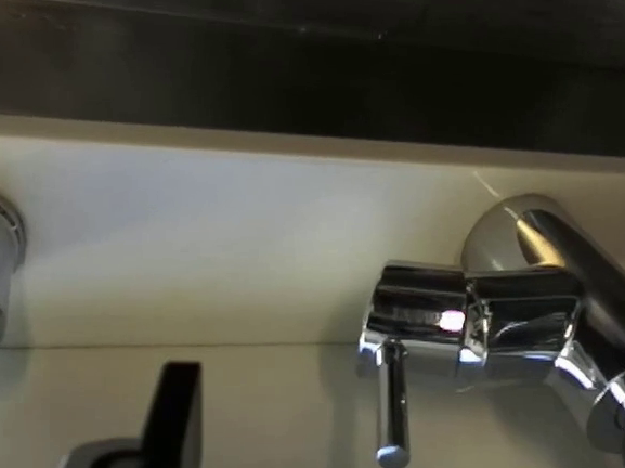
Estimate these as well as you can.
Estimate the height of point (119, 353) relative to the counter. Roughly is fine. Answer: Its height is 0 centimeters.
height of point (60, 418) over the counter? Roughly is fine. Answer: It's 4 centimeters up.
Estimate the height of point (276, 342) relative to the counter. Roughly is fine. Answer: It's 0 centimeters up.
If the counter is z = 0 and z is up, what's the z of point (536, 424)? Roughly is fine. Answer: Its height is 6 centimeters.
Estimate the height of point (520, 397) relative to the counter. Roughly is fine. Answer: Its height is 4 centimeters.
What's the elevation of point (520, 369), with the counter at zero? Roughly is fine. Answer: It's 8 centimeters up.
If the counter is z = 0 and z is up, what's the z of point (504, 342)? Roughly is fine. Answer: It's 8 centimeters up.
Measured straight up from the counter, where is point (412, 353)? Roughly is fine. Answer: It's 7 centimeters up.
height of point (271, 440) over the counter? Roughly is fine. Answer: Its height is 6 centimeters.
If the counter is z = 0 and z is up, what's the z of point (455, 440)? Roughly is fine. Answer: It's 7 centimeters up.
